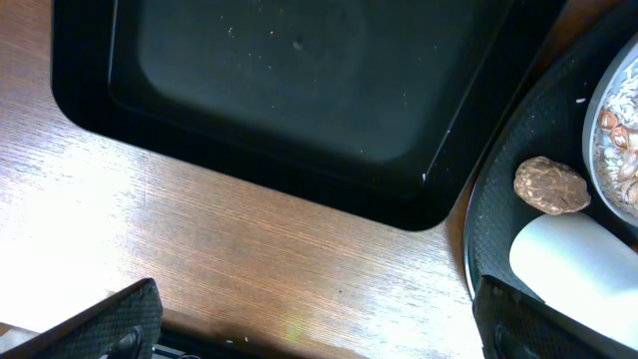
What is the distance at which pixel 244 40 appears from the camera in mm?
221

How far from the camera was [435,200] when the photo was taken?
0.238 metres

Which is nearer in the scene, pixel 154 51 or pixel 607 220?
pixel 154 51

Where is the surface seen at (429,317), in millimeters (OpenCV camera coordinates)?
(105, 131, 308)

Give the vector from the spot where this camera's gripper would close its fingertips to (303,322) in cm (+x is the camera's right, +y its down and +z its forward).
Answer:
(-1.5, 10.4, 21.8)

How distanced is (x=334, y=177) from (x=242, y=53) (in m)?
0.112

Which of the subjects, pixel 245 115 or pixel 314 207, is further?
pixel 314 207

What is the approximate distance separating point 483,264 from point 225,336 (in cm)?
25.5

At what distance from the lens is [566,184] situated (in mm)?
229

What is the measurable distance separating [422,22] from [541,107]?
108 mm

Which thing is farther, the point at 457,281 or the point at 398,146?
the point at 457,281

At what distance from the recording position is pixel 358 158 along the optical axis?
249 millimetres

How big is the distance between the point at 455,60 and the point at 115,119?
24.4cm

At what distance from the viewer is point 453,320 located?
1.013 feet

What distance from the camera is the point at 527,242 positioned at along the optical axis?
0.852 ft

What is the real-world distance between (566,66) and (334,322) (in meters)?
0.282

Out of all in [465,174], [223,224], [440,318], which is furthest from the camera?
[440,318]

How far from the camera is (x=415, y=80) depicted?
0.227 meters

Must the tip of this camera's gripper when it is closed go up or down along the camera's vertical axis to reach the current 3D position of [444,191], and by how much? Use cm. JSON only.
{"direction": "up", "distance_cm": 2.6}

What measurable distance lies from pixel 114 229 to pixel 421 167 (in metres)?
0.265

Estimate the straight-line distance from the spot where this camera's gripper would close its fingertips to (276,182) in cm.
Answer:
15.1

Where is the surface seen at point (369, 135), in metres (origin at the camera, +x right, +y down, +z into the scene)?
(0.037, -0.034, 0.242)

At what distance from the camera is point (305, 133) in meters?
0.243

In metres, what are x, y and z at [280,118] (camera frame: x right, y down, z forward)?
(-0.029, -0.046, 0.240)

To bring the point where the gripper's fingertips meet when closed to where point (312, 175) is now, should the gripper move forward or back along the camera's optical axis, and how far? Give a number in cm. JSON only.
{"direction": "forward", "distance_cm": 16.0}

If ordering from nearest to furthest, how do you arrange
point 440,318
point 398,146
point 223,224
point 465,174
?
point 465,174 < point 398,146 < point 223,224 < point 440,318

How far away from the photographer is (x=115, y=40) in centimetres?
22.2
